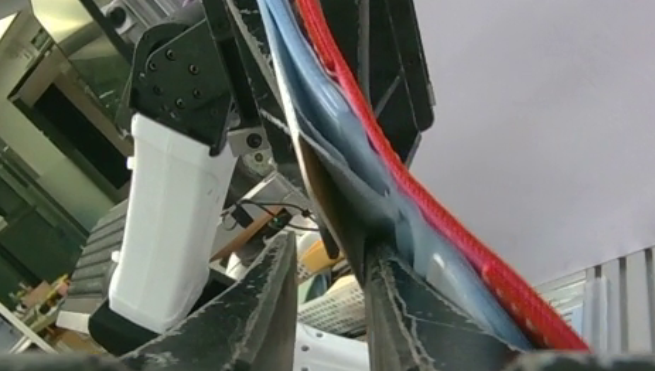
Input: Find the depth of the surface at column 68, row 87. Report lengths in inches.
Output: About 189.2in.
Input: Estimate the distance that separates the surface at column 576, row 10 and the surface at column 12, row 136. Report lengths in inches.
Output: I get 192.5in.
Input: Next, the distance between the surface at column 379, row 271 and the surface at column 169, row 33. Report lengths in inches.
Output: Straight line: 9.0in.
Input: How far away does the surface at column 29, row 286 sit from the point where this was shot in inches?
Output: The surface at column 29, row 286 sits about 179.6in away.
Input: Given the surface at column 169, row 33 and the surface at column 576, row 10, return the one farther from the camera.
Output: The surface at column 576, row 10 is further away.
